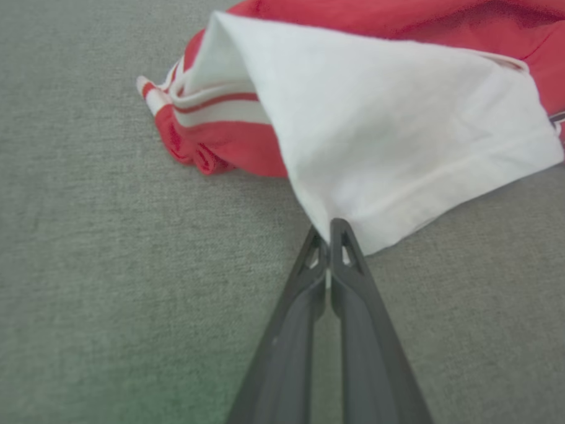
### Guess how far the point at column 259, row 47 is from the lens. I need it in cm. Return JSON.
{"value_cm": 8.3}

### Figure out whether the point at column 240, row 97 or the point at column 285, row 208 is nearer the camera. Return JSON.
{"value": "point at column 240, row 97"}

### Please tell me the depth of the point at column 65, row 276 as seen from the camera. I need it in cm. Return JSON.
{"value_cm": 11.1}

